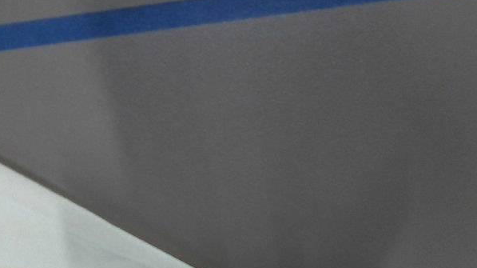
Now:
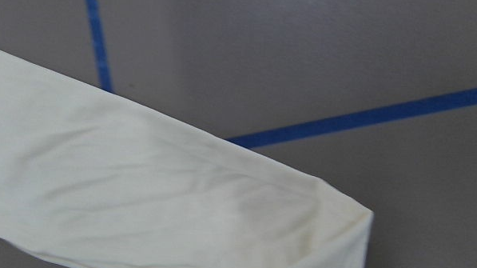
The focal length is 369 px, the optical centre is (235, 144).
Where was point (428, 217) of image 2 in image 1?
[111, 199]
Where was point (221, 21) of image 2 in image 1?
out of view
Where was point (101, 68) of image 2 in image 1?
out of view
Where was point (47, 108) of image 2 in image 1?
out of view
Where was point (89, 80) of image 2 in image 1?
out of view
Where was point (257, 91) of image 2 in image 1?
out of view
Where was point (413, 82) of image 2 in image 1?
out of view
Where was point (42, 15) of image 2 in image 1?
out of view
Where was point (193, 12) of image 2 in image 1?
out of view
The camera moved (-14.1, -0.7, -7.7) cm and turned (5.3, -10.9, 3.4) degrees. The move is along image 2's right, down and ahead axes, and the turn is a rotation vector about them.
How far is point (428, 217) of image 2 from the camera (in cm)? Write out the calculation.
Match in image 1: (111, 199)
Lens distortion: small
Without the rotation = (111, 199) rotated by (-5.3, 10.9, -3.4) degrees = (188, 236)
Disparity in x = 188 - 428 = -240 px
Pixels from centre = 188 - 235 = -47 px
Depth = (focal length * move right - pixels from centre * move ahead) / disparity = (369 * (-14.1) - (-47) * (-7.7)) / (-240) = (-5202.9 - 361.9) / (-240) = -5564.8 / (-240) = 23.2 cm
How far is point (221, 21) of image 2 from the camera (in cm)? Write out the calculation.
Match in image 1: out of view, so can't triangulate
Depth ~ 25.9 cm
